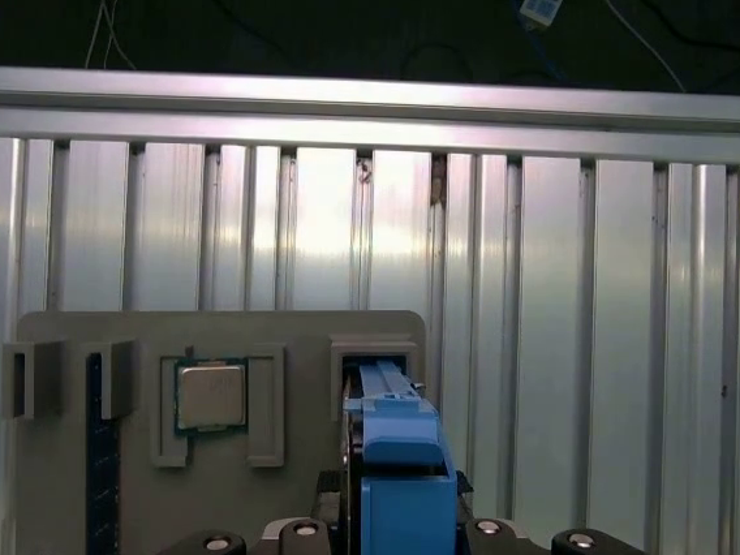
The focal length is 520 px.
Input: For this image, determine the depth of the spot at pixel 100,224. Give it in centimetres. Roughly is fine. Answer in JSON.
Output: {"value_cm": 27}
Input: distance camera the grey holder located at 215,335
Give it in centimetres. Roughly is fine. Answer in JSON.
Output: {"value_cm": 26}
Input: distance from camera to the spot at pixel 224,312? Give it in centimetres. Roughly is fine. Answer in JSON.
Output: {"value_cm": 26}
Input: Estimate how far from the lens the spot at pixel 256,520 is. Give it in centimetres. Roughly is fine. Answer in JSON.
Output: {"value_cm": 25}
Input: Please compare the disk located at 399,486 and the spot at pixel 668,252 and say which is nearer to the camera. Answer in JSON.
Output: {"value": "disk located at 399,486"}
